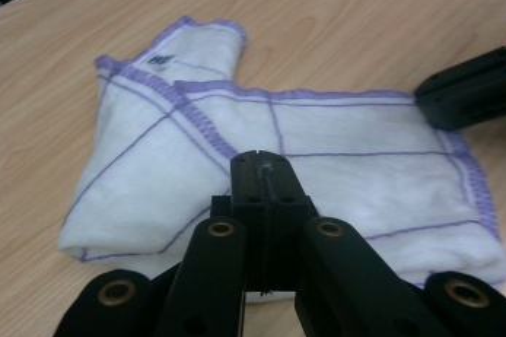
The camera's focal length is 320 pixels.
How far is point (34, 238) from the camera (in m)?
0.173
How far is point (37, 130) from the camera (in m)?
0.215
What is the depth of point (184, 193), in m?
0.136
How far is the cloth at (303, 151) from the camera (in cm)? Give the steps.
Physical span ≈ 18.6 cm
Opposite edges: (95, 144), (471, 157)
Span in the image = sqrt((471 - 95)^2 + (157 - 144)^2) = 376 px
Distance from the camera = focal length * physical span / span in the image = 320 * 18.6 / 376 = 15.8 cm
